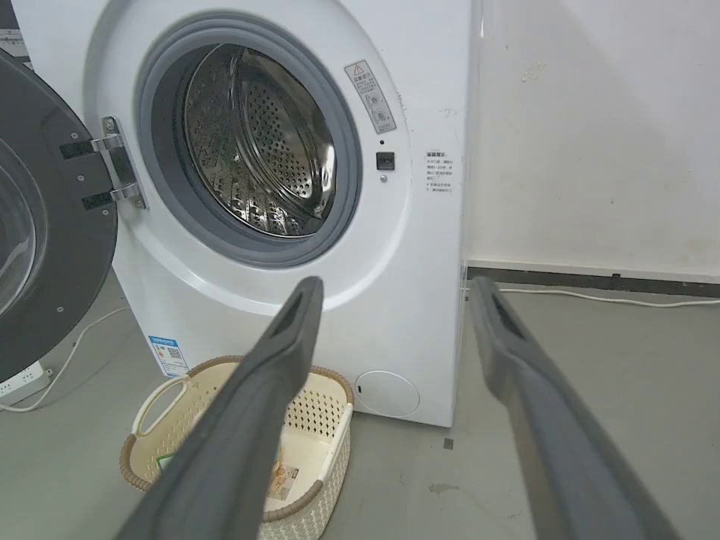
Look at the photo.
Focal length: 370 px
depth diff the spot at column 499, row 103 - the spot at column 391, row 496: 25.7cm
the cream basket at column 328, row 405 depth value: 62.6cm
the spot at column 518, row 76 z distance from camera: 78.9cm
